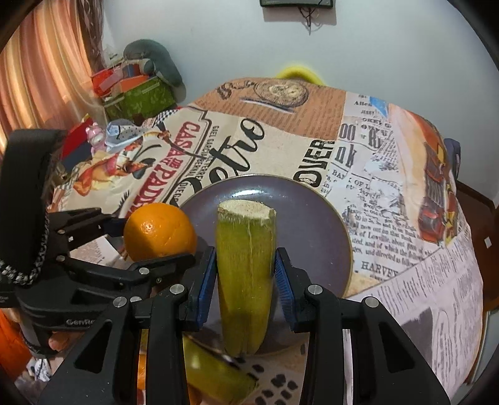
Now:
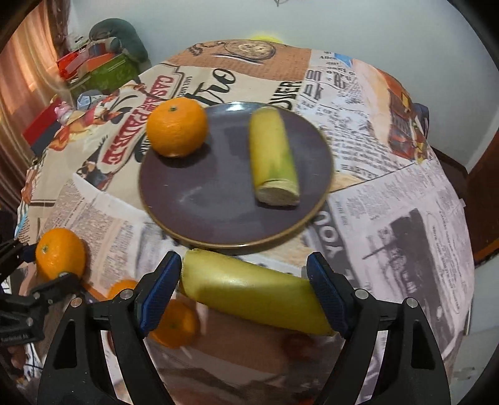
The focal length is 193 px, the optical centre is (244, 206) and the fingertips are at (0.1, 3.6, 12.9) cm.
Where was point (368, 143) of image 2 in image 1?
[396, 229]
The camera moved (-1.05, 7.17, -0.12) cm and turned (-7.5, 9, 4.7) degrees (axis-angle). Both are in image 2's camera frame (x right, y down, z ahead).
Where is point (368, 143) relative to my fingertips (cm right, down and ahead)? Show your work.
Match in image 1: (396, 229)
Lens distortion: too large to triangulate
Depth ≈ 20.9 cm
Right of the camera ≈ 16.6 cm
Down from the camera ≈ -8.4 cm
Offset = (right, down, depth) − fingertips = (16.6, -8.4, 20.9) − (0.1, 3.6, 12.9) = (16.5, -12.0, 8.0) cm
Between the fingers? no
